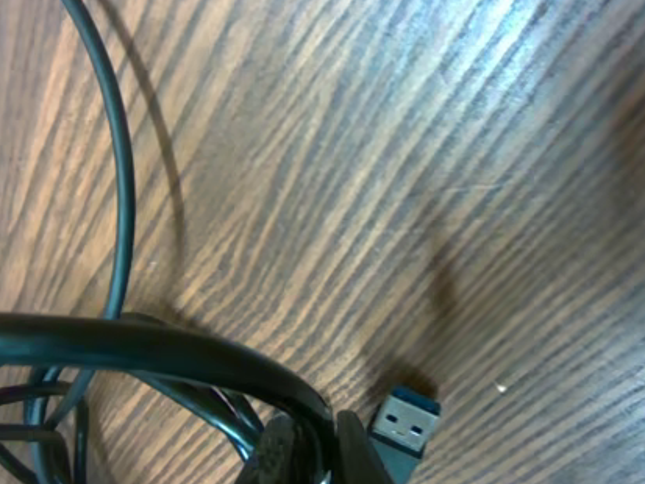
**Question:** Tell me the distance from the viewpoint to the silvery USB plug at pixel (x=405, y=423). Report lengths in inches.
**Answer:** 4.6 in

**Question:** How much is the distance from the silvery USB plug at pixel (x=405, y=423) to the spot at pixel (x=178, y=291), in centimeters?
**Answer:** 7.2 cm

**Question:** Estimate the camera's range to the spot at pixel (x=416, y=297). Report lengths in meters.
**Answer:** 0.110 m

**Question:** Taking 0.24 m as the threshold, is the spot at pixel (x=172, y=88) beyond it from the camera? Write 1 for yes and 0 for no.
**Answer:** 0

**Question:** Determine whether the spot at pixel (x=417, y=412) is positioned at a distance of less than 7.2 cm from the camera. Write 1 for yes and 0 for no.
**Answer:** 0

